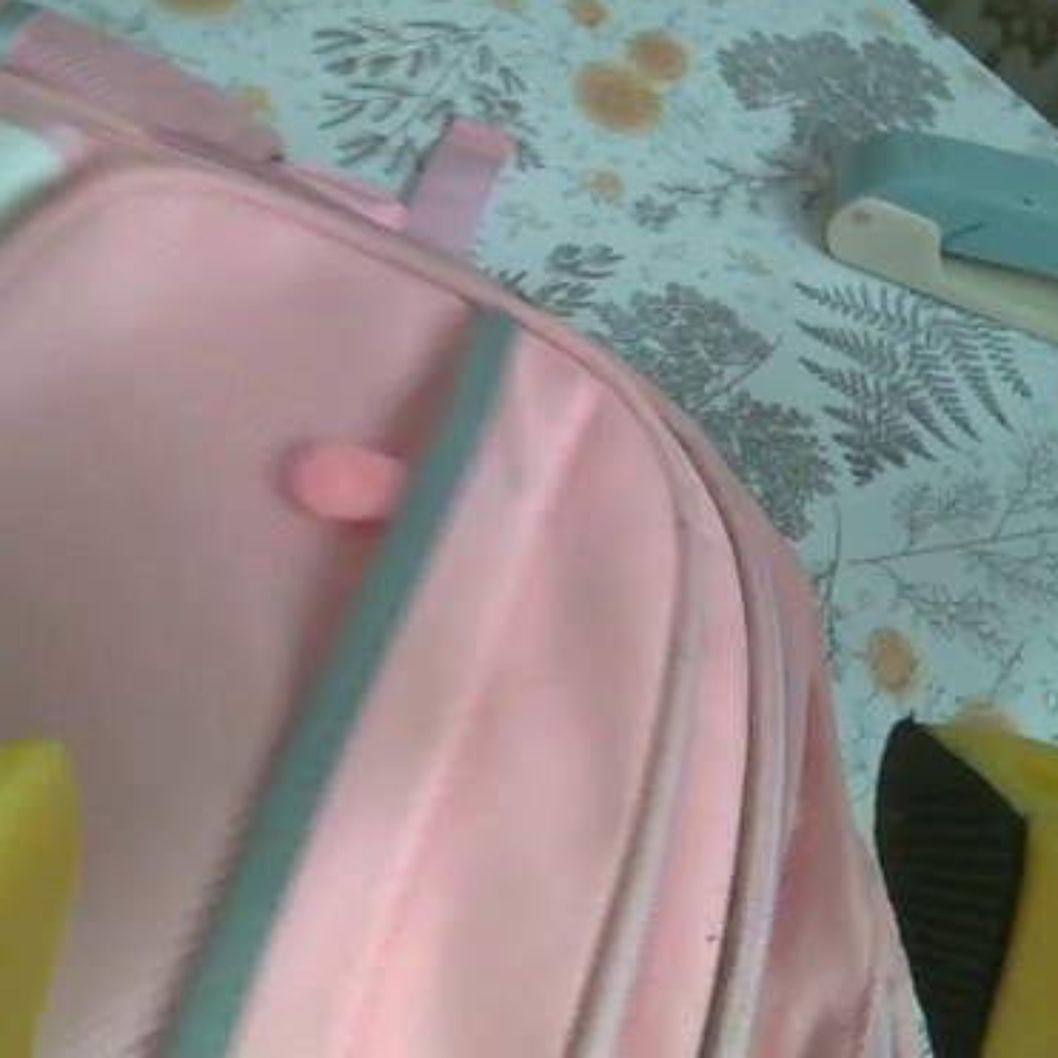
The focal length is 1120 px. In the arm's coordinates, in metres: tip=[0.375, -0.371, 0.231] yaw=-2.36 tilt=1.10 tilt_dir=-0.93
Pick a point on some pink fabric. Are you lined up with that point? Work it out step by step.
Pink fabric: at (583, 845)
Spot straight below the gripper: (243, 1035)
Gap right in the image ≈ 0.040 m
Gap up in the image ≈ 0.016 m
Image right, in the arm's axes = (cos(yaw), sin(yaw)) = (cos(-2.36), sin(-2.36)) = (-0.710, -0.704)
Image up, in the arm's axes = (-sin(yaw), cos(yaw)) = (0.704, -0.710)
Move = gap right × image right + gap up × image up = 0.040 × (-0.710, -0.704) + 0.016 × (0.704, -0.710) = (-0.017, -0.040) m
Target = tip + move = (0.375, -0.371) + (-0.017, -0.040) = (0.358, -0.411) m
Length of the move = √((-0.017)² + (-0.040)²) = 0.043 m
Lined up (within 0.02 m)? 0.043 ≥ 0.02, so no
